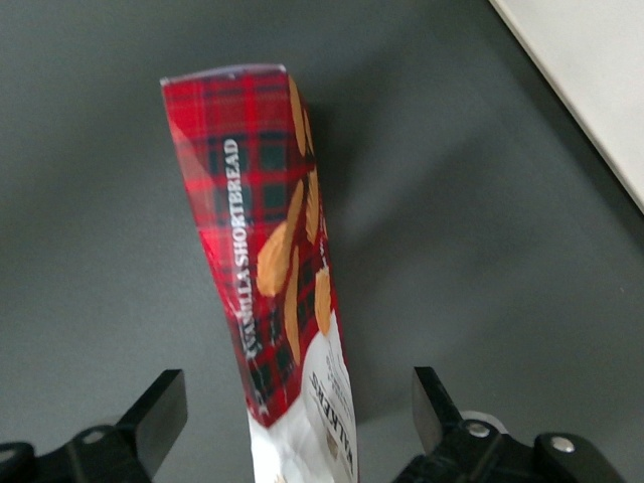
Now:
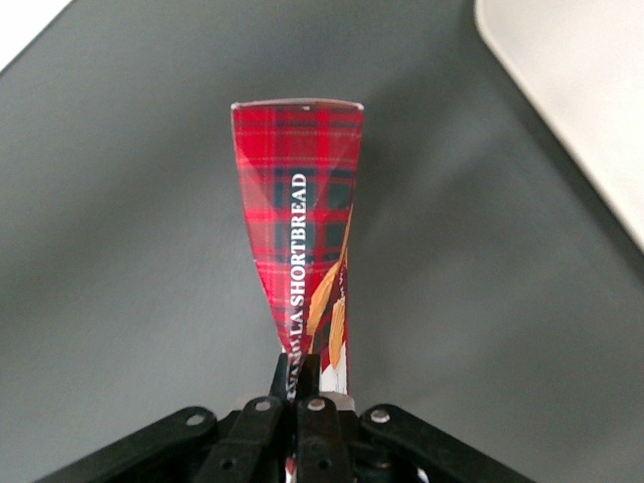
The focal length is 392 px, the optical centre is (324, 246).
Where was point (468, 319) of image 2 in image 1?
[461, 315]
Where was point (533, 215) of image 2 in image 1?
[535, 196]
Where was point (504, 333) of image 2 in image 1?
[501, 330]
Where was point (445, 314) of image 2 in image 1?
[434, 310]
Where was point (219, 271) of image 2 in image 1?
[176, 264]
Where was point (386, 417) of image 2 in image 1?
on the gripper
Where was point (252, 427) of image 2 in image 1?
on the gripper
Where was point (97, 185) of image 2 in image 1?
[27, 166]
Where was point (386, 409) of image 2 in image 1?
on the gripper
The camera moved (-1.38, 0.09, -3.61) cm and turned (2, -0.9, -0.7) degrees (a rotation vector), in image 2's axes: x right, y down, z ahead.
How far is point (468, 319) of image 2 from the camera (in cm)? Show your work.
In image 1: (461, 315)
Lens distortion: small
Without the rotation = (461, 315) rotated by (-2, 0.9, 0.7) degrees = (468, 331)
Disparity in y = 331 − 319 = 12 px
Pixels from centre = 331 − 246 = 85 px
Depth = (focal length × move down − pixels from centre × move ahead) ÷ disparity = (392 × 0.09 − 85 × (-3.61)) ÷ 12 = (35.28 − (-306.85)) ÷ 12 = 342.13 ÷ 12 = 28.5 cm
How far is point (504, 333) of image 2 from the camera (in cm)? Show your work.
In image 1: (501, 330)
Lens distortion: small
Without the rotation = (501, 330) rotated by (-2, 0.9, 0.7) degrees = (509, 347)
Disparity in y = 347 − 333 = 14 px
Pixels from centre = 347 − 246 = 101 px
Depth = (focal length × move down − pixels from centre × move ahead) ÷ disparity = (392 × 0.09 − 101 × (-3.61)) ÷ 14 = (35.28 − (-364.61)) ÷ 14 = 399.89 ÷ 14 = 28.6 cm
